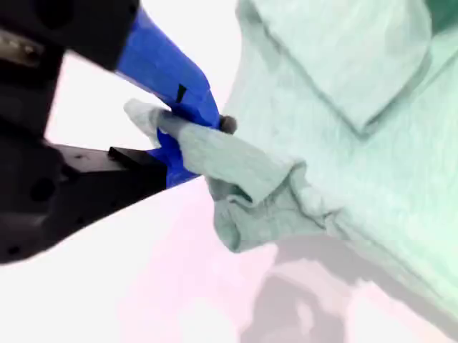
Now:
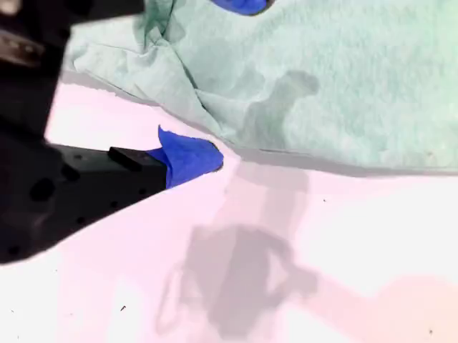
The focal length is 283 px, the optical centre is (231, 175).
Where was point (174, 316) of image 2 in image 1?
out of view
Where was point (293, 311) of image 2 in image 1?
out of view
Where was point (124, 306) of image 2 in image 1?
out of view
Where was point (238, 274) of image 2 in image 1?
out of view
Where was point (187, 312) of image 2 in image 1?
out of view
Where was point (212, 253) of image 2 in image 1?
out of view
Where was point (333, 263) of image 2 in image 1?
out of view
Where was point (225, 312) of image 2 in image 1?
out of view
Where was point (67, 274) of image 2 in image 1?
out of view
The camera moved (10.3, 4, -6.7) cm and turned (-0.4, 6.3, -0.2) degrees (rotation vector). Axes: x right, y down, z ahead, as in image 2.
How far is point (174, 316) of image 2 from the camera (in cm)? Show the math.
Match in image 1: out of view, so can't triangulate
Depth ≈ 15.1 cm
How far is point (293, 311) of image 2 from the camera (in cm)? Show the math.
Match in image 1: out of view, so can't triangulate
Depth ≈ 12.3 cm
